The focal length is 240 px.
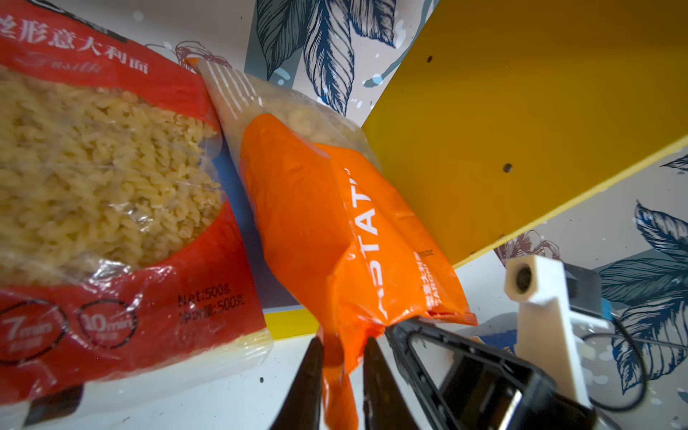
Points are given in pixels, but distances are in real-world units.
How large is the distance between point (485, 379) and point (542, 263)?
0.279 feet

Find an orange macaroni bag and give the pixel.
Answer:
[326, 230]

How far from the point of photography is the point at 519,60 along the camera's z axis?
162mm

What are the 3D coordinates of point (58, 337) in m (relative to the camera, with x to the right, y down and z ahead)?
(-0.110, 0.046, 0.094)

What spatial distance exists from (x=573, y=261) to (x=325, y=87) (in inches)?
26.50

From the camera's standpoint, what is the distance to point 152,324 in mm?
109

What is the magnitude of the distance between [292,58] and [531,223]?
40.4 centimetres

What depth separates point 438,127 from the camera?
8.58 inches

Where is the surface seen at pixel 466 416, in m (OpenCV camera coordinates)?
(0.070, 0.109, 0.136)

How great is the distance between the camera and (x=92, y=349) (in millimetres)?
99

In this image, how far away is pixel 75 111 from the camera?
12.2cm

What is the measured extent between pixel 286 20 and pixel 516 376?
0.45 metres

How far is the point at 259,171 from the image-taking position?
143 mm

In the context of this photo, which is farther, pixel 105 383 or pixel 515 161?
pixel 515 161

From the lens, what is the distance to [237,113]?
6.73 inches

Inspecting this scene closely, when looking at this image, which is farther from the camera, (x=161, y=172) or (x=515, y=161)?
(x=515, y=161)

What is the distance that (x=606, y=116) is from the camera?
0.12 m

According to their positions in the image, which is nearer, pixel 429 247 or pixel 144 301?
pixel 144 301
